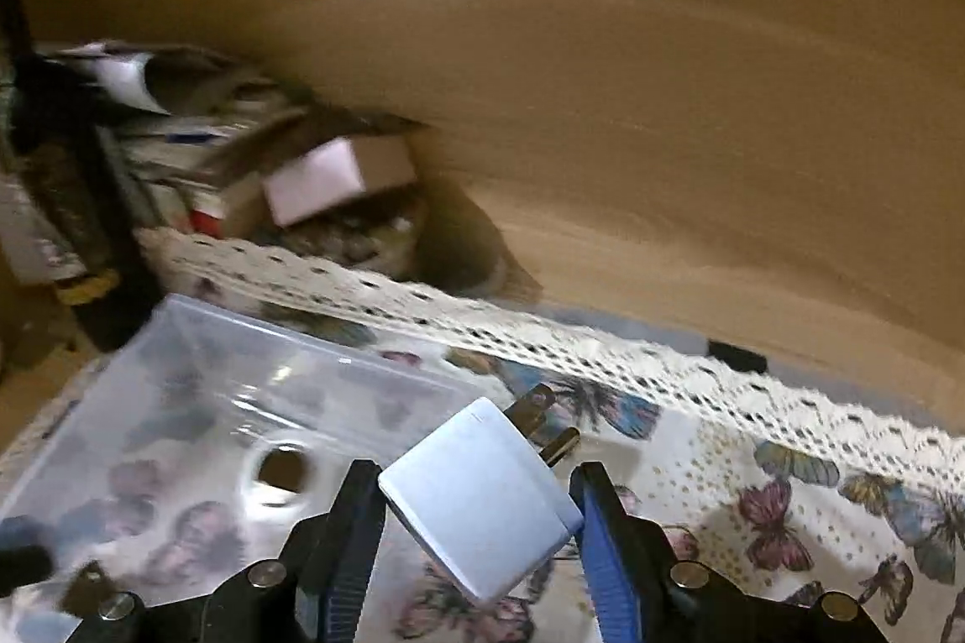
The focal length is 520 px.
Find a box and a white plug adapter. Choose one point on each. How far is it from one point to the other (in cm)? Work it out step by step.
Box: at (219, 382), depth ≈ 26.2 cm
White plug adapter: at (479, 508), depth ≈ 10.5 cm
Difference in the image plane ≈ 14.2 cm
Depth difference = 26.2 - 10.5 = 15.7 cm
Total distance = √(difference in the image plane² + depth difference²) = √(14.2² + 15.7²) = 21.2 cm
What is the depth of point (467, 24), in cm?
26.1
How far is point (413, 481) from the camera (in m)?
0.106
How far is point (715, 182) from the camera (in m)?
0.267
